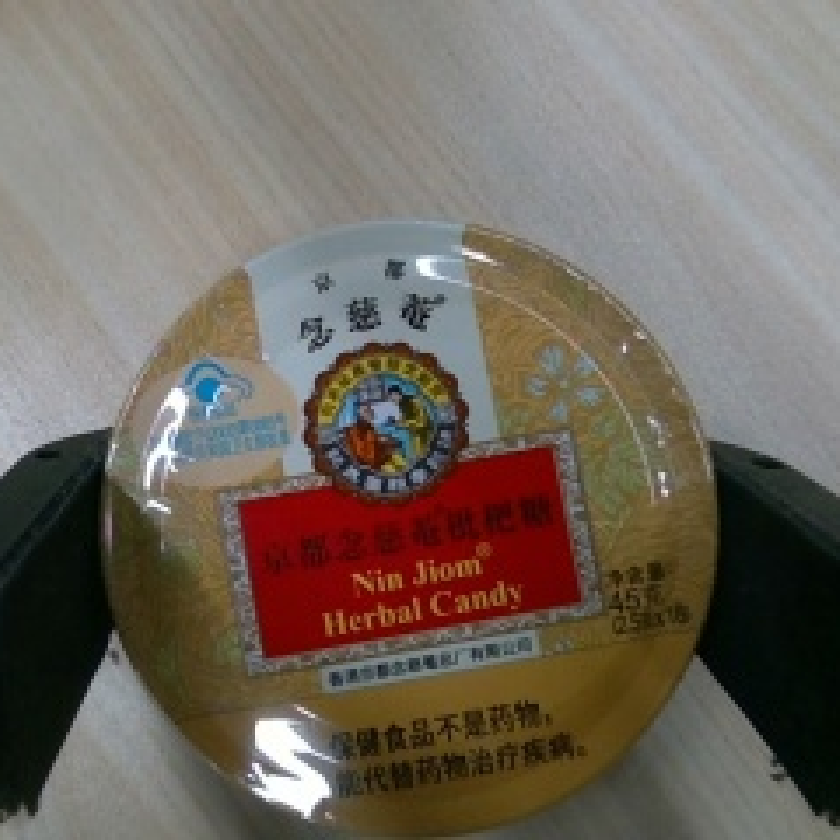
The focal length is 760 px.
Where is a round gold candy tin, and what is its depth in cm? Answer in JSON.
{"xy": [407, 551], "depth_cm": 8.7}
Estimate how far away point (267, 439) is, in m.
0.088
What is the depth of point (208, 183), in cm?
11.3
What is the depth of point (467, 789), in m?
0.085
